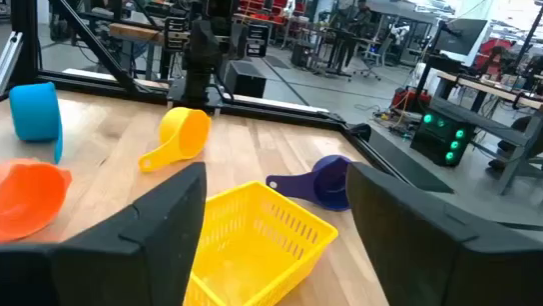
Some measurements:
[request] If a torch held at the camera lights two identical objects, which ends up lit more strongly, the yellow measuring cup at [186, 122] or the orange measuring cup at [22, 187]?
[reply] the orange measuring cup
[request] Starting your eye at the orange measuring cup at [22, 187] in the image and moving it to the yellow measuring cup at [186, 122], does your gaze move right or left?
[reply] right
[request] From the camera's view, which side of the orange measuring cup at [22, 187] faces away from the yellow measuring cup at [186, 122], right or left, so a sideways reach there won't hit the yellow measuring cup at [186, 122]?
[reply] left
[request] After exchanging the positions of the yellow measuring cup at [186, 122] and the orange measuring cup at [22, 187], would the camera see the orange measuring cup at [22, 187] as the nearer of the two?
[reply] no
